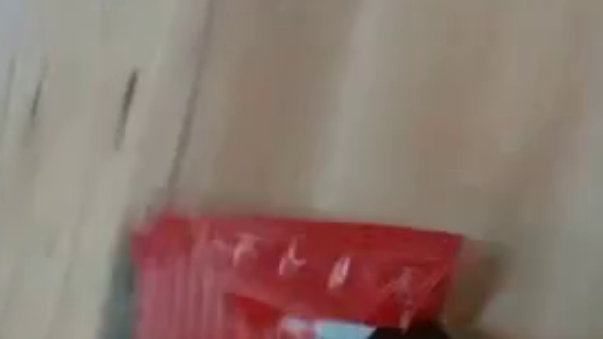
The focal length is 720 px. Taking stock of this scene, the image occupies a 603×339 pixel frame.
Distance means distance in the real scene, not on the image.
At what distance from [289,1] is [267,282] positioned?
0.054m

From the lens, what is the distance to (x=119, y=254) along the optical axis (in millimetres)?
145

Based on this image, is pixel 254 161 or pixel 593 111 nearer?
pixel 593 111

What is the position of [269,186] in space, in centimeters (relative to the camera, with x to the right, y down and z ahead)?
(-0.6, 0.3, 13.3)

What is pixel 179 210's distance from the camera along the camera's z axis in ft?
0.457

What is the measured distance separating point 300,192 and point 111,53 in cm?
5.5

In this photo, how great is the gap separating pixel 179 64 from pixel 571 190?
0.263 feet

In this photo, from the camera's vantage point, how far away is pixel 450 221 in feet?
0.384

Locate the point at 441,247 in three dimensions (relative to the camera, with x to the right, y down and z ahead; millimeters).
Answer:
(22, 13, 112)

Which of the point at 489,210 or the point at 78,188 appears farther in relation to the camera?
the point at 78,188

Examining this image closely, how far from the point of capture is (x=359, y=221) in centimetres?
12.4

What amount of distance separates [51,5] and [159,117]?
42 millimetres

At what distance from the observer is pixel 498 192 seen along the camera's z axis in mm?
115

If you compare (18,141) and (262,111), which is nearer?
(262,111)

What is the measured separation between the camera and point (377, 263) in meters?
0.114

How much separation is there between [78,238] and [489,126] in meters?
0.086

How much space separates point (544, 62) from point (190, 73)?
6.8 centimetres

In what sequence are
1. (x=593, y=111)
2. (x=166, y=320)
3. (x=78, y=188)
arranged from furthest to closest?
(x=78, y=188)
(x=166, y=320)
(x=593, y=111)

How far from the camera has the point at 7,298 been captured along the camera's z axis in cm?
15.5

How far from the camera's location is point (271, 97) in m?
0.136

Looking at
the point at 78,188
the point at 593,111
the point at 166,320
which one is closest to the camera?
the point at 593,111

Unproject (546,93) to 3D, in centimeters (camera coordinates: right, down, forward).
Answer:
(4.0, -1.2, 11.4)

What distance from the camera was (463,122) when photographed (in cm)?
12.0
